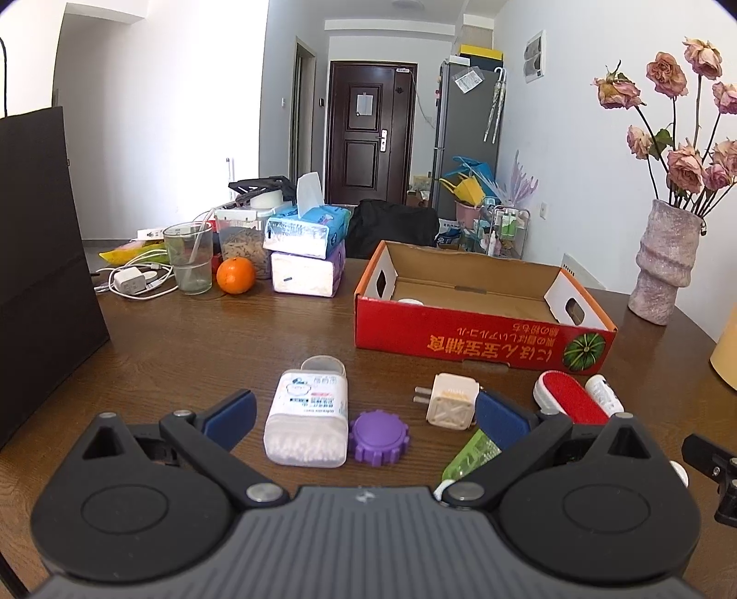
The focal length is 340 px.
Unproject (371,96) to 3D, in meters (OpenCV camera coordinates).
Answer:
(0.068, -2.860, 4.054)

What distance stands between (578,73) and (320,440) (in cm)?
188.8

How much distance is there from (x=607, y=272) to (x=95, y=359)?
4.938 feet

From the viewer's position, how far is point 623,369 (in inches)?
15.37

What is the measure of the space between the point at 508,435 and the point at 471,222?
2.65 meters

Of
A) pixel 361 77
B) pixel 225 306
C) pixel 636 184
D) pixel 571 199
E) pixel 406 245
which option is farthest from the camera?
pixel 361 77

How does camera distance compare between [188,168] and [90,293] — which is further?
[188,168]

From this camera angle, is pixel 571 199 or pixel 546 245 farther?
pixel 546 245

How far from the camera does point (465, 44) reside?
2419 mm

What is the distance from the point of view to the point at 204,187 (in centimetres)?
262.8

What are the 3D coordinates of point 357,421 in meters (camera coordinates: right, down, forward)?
(-0.008, 0.099, 0.289)

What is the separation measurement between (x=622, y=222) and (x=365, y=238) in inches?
50.50

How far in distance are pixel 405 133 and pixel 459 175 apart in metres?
2.05

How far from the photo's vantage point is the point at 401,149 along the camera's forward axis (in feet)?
14.28

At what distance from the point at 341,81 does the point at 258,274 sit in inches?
179.26

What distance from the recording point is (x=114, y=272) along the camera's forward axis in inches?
20.54

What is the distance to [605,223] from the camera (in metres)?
1.11

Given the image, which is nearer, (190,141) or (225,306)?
(225,306)

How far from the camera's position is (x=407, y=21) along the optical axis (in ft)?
10.73

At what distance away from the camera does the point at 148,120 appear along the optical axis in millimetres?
2360

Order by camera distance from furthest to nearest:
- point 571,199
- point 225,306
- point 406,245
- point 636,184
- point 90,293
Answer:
point 571,199, point 636,184, point 406,245, point 225,306, point 90,293

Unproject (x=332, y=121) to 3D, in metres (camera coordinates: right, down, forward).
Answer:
(-0.472, -2.572, 4.265)

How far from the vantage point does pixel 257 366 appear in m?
0.38
